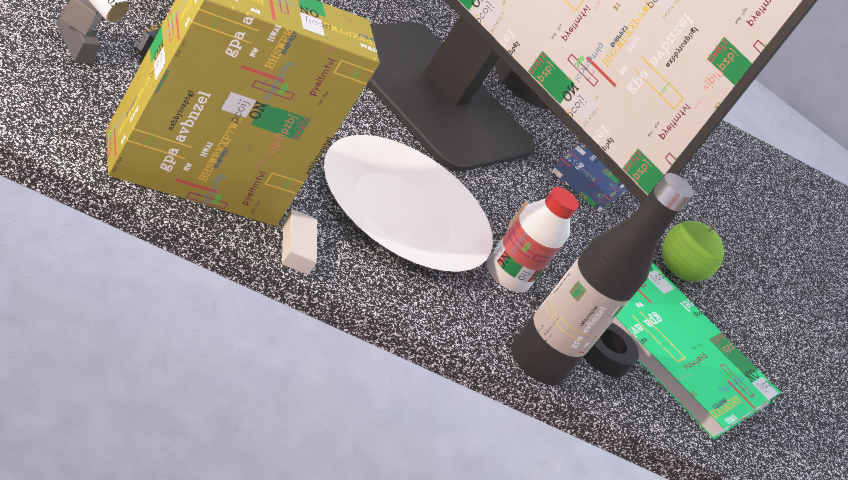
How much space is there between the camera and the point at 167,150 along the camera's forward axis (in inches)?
56.24

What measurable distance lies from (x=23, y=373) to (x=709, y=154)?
966 millimetres

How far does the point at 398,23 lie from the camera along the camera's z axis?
6.212 feet

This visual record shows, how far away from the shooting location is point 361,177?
5.355 feet

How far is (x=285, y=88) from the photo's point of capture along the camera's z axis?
140.5cm

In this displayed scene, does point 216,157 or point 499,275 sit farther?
point 499,275

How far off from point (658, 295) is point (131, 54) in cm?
58.8

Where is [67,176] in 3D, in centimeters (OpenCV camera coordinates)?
(-30.0, -5.3, 140.9)

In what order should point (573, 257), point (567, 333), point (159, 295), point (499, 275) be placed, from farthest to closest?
point (159, 295)
point (573, 257)
point (499, 275)
point (567, 333)

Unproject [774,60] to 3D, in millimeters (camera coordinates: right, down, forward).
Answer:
(912, -467, 4355)

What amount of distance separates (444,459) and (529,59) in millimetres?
1019

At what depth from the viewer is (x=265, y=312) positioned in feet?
8.678

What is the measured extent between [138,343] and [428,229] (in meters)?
0.932

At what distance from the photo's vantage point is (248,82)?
1.395 meters

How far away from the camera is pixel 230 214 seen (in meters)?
1.486

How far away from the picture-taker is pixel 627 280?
1.472 m

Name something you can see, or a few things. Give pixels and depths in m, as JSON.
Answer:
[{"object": "block", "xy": [299, 242], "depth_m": 1.478}, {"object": "box", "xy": [240, 101], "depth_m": 1.407}]
